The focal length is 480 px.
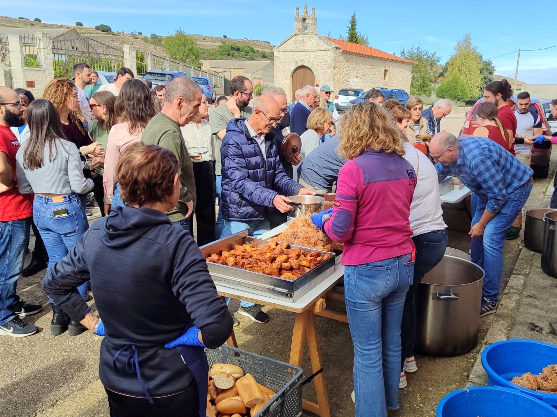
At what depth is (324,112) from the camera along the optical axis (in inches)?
225

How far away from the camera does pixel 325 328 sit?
430 centimetres

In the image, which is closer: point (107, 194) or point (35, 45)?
point (107, 194)

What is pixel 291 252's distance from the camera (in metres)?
3.11

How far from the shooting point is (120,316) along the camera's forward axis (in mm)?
1780

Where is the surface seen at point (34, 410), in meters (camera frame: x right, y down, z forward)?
(-1.60, 1.33, 3.24)

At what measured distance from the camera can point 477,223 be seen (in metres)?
4.45

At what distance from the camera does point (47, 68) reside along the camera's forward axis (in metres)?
19.2

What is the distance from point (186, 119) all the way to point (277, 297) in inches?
62.9

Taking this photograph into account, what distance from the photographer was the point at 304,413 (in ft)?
10.3

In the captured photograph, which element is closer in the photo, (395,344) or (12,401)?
(395,344)

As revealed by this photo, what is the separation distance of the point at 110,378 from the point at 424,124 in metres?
7.34

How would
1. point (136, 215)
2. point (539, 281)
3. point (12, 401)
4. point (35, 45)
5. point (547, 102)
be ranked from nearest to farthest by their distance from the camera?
point (136, 215) < point (12, 401) < point (539, 281) < point (35, 45) < point (547, 102)

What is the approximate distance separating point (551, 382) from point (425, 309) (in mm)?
1013

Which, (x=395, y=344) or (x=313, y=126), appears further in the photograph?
(x=313, y=126)

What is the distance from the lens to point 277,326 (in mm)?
4326

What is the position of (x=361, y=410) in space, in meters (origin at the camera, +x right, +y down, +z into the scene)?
(0.46, 1.13, 2.66)

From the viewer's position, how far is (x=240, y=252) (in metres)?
3.21

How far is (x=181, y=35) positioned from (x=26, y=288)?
2819 inches

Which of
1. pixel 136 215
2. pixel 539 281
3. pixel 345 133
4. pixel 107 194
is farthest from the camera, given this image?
pixel 539 281

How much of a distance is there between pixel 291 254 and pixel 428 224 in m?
0.89

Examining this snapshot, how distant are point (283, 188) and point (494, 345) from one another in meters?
2.15

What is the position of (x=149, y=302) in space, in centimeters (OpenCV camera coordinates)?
(-46, 34, 173)
